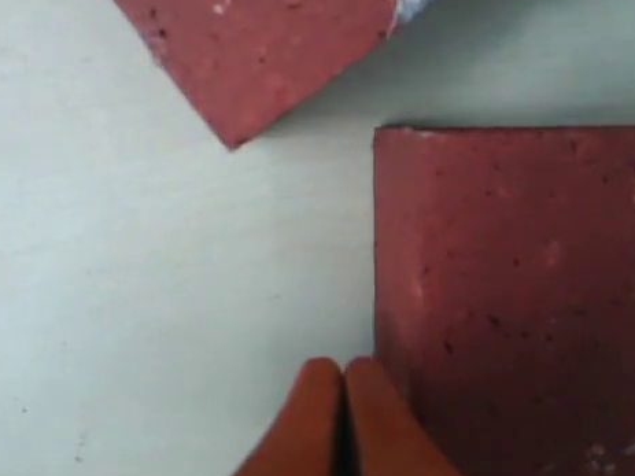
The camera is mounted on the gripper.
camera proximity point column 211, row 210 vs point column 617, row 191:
point column 617, row 191
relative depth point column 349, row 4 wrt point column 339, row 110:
-51 millimetres
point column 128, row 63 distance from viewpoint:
144 millimetres
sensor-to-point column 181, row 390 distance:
156 millimetres
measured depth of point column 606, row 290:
108 millimetres
